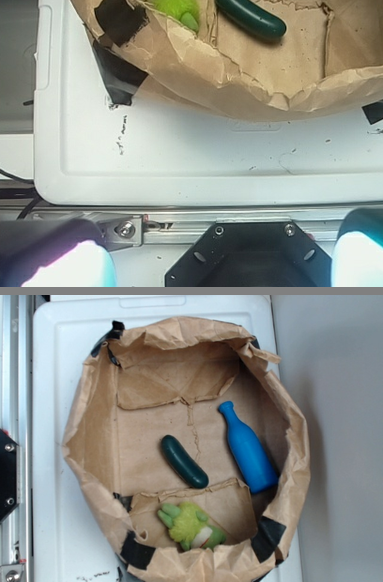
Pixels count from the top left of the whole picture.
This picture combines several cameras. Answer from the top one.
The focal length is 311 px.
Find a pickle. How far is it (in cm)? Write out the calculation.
Location: (250, 12)
Edges: (239, 26), (254, 4)
Apparent size = sqrt((254 - 239)^2 + (26 - 4)^2) = 27 px
True size: about 2.4 cm
Distance = focal length * true size / apparent size = 311 * 2.4 / 27 = 27.6 cm
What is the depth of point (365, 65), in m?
0.284
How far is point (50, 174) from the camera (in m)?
0.293
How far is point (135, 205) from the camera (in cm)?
28.8
